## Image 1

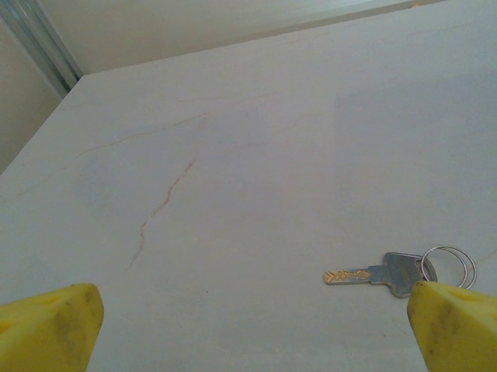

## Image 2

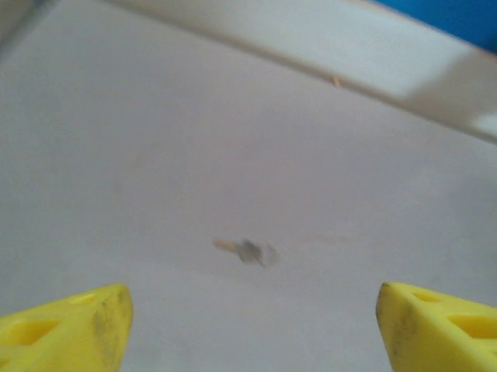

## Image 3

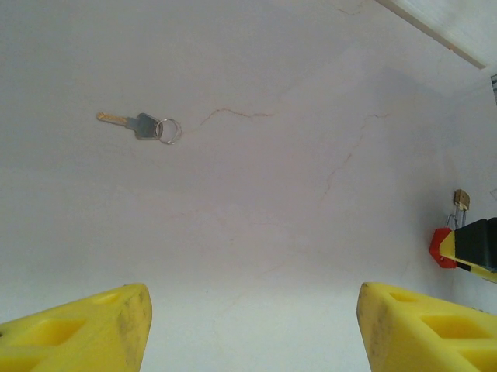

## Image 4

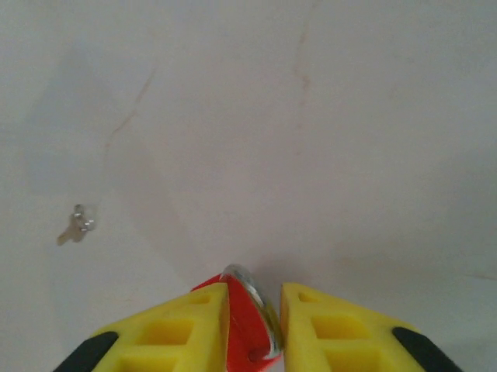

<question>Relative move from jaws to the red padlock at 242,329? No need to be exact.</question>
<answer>Left 4 millimeters, down 20 millimeters, forward 5 millimeters</answer>
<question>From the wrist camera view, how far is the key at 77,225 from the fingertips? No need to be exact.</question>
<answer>210 millimeters</answer>
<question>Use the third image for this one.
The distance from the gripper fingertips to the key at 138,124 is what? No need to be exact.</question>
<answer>212 millimeters</answer>
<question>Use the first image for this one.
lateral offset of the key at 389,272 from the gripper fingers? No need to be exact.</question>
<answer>Right 69 millimeters</answer>
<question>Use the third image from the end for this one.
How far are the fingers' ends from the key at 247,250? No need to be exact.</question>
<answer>246 millimeters</answer>
